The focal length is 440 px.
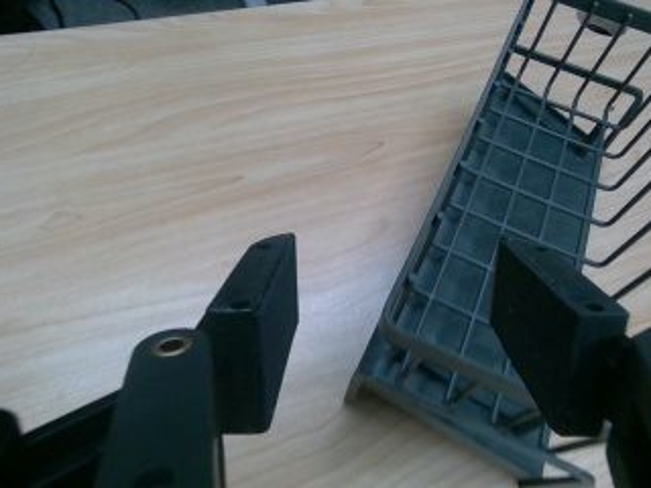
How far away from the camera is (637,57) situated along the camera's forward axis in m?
0.381

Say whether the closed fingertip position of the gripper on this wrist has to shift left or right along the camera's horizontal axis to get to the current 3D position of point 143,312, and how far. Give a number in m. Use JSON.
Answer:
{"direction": "left", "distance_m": 0.109}

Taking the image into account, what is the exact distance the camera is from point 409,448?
0.204 meters

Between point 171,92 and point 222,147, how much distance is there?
0.064 m

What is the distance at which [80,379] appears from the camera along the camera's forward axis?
21.2 centimetres

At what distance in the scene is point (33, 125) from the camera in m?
0.290

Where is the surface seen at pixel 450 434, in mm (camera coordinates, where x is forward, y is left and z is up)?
(196, -57, -86)

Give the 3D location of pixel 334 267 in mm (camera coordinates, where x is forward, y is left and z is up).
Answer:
(251, -6, -13)

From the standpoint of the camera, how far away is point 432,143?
30.8 centimetres

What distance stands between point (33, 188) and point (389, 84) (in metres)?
0.247

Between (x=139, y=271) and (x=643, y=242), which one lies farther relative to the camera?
(x=643, y=242)

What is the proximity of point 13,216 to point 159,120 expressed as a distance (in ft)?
0.335

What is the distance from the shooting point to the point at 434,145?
1.007 feet

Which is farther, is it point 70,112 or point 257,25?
point 257,25

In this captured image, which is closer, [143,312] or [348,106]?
[143,312]

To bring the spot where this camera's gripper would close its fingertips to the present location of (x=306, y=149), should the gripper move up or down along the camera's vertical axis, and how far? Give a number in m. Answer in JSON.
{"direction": "up", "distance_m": 0.071}

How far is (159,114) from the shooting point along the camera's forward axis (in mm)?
303

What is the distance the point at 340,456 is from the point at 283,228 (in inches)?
4.97

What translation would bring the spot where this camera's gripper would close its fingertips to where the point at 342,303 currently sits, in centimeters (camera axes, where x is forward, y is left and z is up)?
(12.7, 0.7, -2.5)

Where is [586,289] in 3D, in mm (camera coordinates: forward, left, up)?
(76, -47, -8)

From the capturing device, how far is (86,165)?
277 mm

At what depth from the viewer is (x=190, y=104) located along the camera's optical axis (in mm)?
310

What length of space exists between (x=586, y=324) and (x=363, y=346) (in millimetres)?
166

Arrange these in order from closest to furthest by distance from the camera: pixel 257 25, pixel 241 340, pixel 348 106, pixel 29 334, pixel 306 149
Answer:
1. pixel 241 340
2. pixel 29 334
3. pixel 306 149
4. pixel 348 106
5. pixel 257 25

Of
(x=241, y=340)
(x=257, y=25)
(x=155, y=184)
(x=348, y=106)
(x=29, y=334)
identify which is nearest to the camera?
(x=241, y=340)

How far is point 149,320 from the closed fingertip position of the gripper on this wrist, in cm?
15.9
